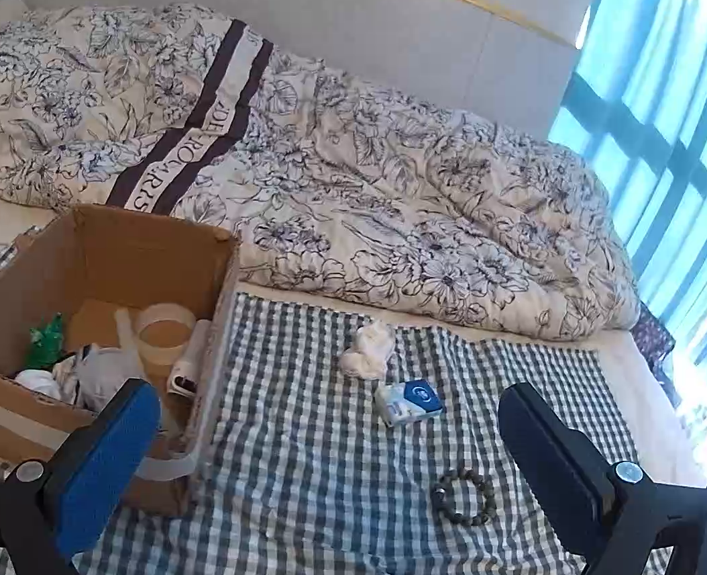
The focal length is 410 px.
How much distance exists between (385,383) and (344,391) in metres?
0.057

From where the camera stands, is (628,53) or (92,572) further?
(628,53)

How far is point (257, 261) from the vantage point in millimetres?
587

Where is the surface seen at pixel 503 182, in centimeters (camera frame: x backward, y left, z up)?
(-78.8, -30.9, 21.0)

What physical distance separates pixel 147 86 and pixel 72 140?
0.631 feet

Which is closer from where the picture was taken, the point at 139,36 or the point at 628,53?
the point at 139,36

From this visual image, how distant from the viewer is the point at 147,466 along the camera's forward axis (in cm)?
23.9

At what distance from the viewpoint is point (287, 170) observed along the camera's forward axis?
782mm

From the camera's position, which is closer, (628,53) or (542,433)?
(542,433)

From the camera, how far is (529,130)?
1.227m

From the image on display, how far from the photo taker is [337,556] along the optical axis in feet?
1.023

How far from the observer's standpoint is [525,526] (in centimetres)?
38.2

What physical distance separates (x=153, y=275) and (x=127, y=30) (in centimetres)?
65.5

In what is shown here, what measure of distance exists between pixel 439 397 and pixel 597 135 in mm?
1300

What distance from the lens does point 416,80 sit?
114.5 centimetres

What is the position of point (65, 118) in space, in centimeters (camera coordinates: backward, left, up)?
(-61.2, 55.8, 32.4)

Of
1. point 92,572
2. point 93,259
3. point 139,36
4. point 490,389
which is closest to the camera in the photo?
point 92,572

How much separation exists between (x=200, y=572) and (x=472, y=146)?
865mm

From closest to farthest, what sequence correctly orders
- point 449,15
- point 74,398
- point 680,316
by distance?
point 74,398 < point 449,15 < point 680,316

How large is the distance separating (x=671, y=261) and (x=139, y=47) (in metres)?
2.260

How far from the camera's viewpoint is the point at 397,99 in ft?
2.948

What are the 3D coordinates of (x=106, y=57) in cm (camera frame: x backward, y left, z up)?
(-65.9, 51.6, 48.3)

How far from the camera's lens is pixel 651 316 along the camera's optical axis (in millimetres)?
1701
